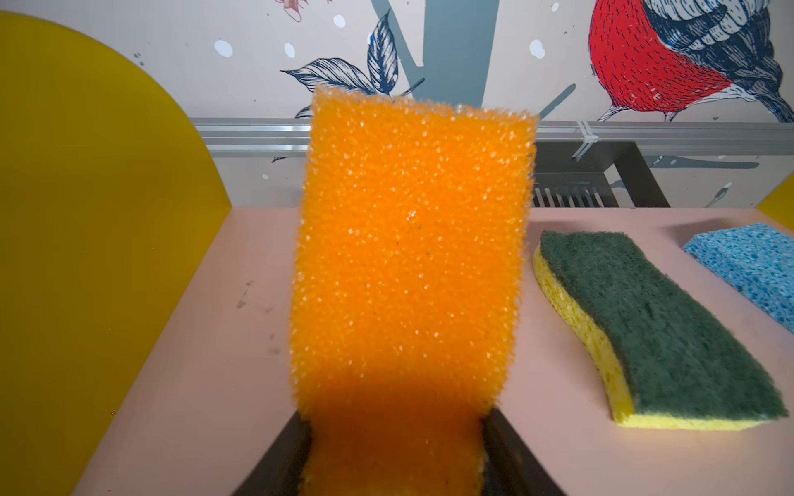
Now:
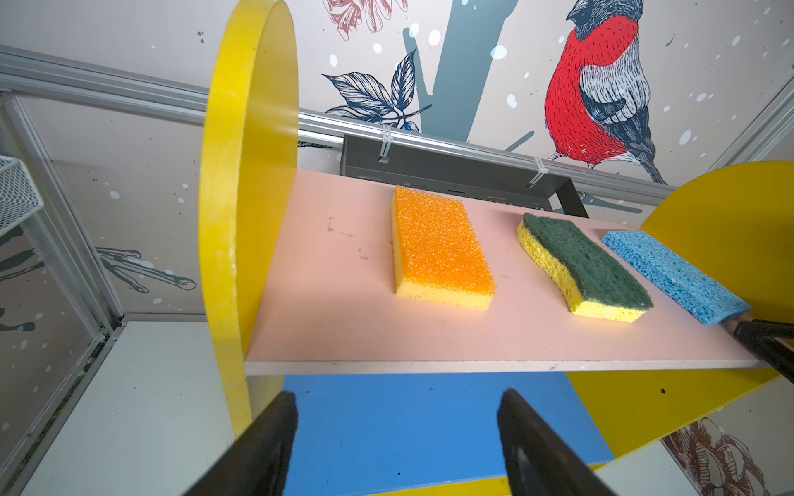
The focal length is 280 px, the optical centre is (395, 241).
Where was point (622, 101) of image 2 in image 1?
[720, 9]
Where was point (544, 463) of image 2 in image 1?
on the gripper
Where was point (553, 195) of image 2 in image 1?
[611, 167]
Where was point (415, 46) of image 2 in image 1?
[388, 6]
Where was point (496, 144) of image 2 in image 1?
[522, 111]
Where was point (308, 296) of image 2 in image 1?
[164, 445]
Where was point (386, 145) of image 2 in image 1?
hidden
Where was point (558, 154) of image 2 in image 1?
[617, 108]
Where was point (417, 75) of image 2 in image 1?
[399, 44]
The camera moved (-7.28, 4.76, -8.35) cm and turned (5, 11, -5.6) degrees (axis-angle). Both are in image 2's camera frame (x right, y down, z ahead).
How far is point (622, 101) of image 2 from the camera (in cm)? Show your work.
Same point in image 1: (720, 9)
Lens distortion: small, but non-square pixels can throw off triangulation
Estimated depth: about 49.4 cm
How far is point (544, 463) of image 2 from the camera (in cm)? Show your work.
Same point in image 1: it moves with the camera, so can't triangulate
Estimated depth: about 6.7 cm
